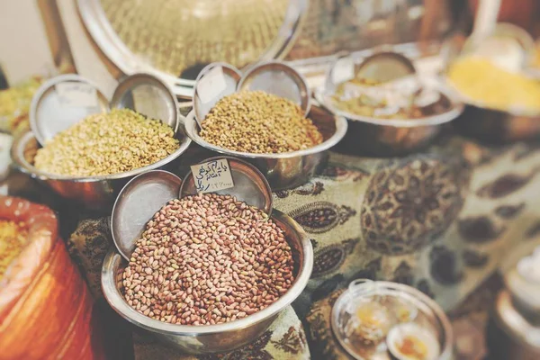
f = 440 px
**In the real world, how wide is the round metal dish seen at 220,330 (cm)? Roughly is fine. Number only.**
24

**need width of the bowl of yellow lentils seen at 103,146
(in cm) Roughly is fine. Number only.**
28

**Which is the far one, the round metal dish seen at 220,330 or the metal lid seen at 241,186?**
metal lid

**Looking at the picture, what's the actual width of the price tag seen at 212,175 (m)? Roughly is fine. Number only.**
0.06

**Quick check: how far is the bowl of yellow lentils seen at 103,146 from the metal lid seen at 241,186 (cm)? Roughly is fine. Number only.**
25

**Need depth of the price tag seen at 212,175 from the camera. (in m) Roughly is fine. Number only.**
0.69

